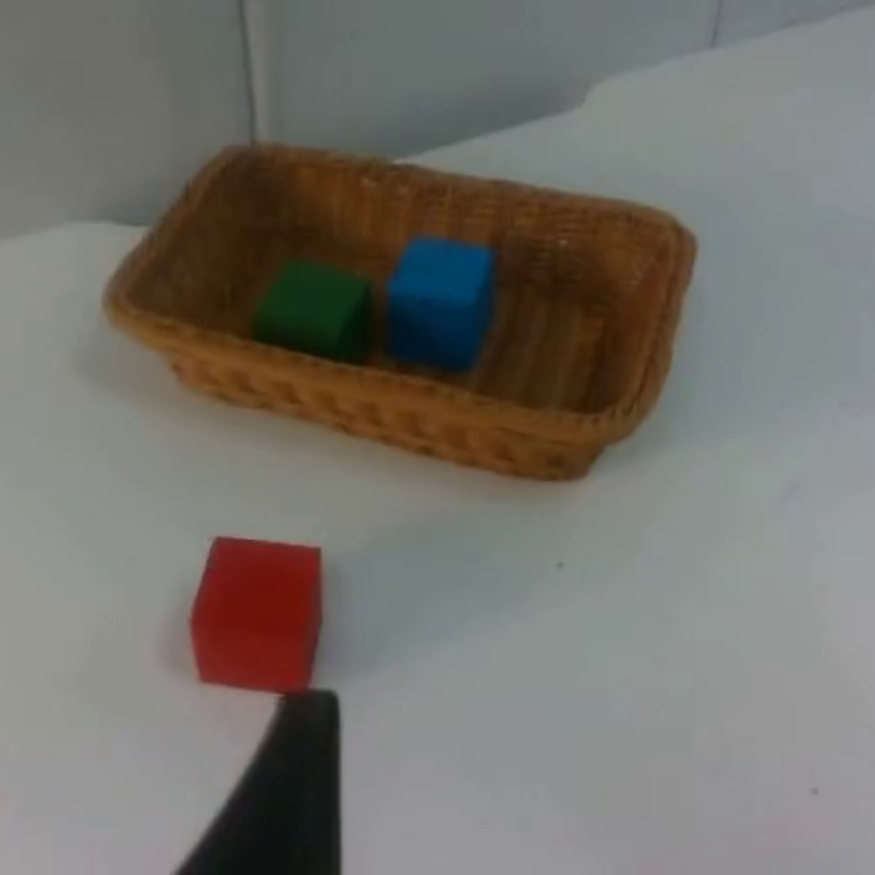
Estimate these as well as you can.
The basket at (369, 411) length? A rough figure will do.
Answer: Around 30 centimetres
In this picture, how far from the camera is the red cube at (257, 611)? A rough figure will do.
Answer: Around 47 centimetres
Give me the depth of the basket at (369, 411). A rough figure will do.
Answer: Around 58 centimetres
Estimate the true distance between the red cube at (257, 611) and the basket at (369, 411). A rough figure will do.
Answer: Around 15 centimetres
